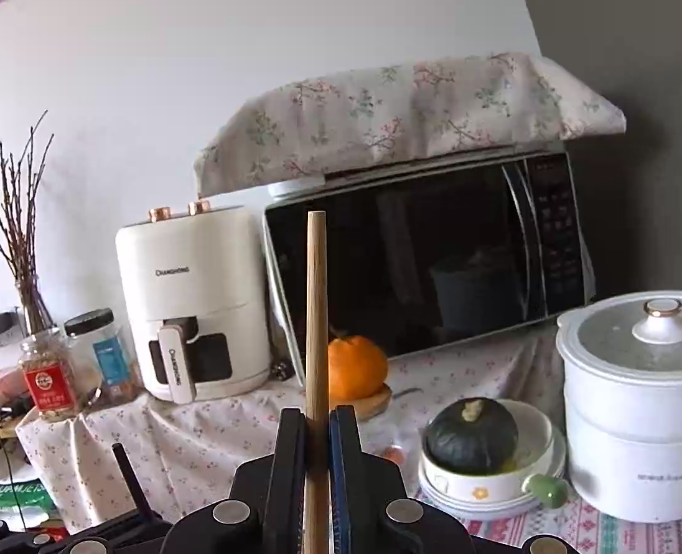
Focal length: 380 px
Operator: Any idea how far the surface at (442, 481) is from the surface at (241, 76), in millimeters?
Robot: approx. 826 millimeters
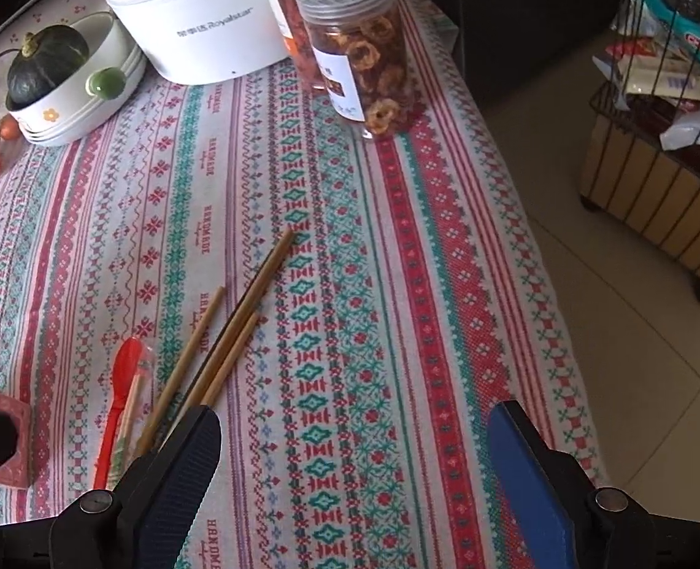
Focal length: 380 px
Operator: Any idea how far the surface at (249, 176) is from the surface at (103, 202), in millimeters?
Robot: approx. 145 millimeters
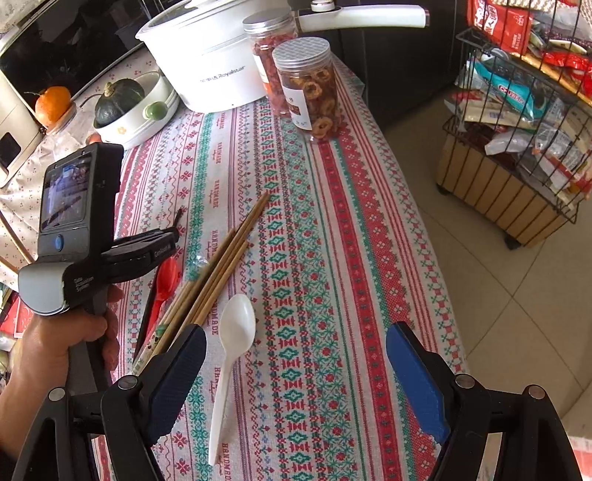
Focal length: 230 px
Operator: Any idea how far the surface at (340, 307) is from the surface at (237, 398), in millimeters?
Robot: approx. 120 millimeters
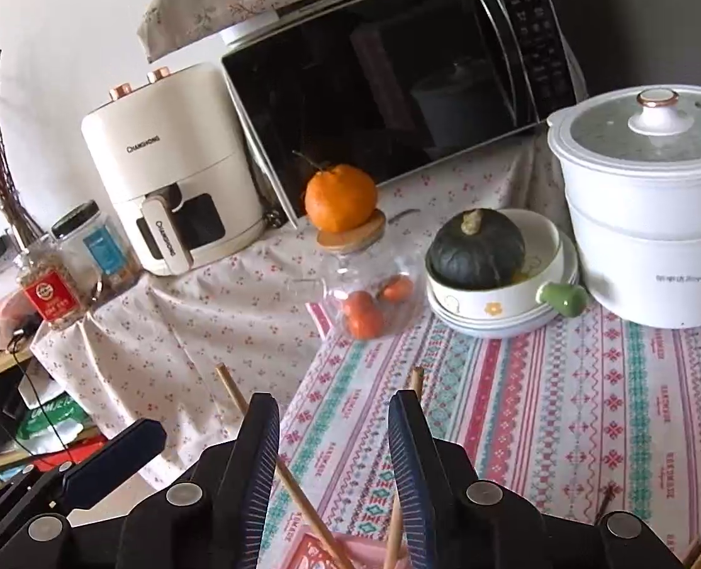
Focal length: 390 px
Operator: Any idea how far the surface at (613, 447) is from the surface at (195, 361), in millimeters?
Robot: approx. 646 millimeters
